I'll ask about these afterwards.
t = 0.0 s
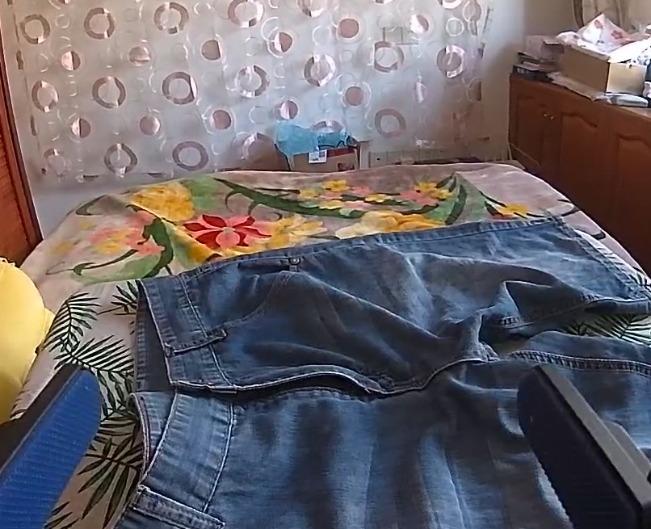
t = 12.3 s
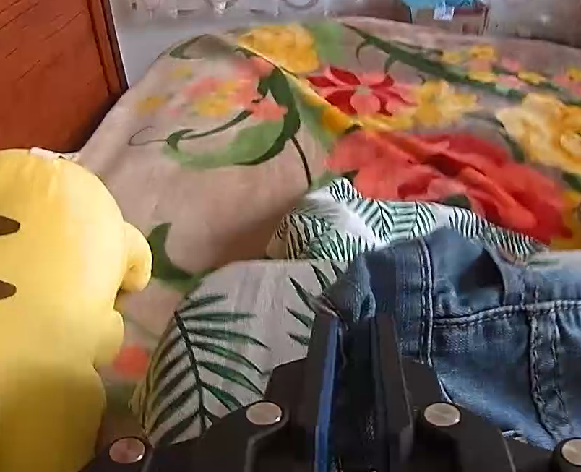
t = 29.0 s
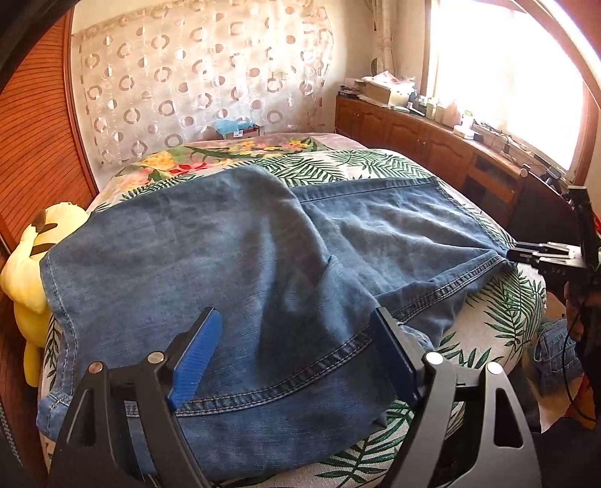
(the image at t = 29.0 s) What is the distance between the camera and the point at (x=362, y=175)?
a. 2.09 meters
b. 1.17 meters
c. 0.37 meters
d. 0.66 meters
c
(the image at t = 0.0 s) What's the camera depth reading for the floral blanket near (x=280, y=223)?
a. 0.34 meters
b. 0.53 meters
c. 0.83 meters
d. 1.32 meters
d
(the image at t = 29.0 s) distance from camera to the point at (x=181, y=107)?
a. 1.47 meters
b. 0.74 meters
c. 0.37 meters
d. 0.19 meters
a
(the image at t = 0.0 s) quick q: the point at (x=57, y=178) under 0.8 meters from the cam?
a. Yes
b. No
b
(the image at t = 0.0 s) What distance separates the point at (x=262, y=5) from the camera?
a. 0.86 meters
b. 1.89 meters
b
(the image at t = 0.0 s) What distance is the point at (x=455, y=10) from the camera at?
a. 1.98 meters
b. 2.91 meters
a
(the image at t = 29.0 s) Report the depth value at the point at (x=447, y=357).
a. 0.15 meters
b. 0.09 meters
a
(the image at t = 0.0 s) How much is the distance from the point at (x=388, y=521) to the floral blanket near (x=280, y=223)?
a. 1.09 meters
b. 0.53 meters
a
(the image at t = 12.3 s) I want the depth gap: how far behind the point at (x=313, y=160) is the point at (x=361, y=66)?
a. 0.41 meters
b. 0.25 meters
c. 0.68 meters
b
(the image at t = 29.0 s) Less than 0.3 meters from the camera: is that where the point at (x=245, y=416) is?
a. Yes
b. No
a
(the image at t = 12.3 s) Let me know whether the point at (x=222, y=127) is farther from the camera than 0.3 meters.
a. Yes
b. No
a
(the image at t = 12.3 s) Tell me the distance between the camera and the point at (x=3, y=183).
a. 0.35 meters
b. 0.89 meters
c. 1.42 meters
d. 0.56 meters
a
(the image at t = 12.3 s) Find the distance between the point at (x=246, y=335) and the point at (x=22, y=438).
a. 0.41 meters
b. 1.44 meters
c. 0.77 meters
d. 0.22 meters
d
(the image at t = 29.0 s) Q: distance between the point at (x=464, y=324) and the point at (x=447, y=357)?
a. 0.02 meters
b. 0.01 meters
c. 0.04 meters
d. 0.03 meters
c
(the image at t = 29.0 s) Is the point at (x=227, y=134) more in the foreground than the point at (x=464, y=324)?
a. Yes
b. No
b
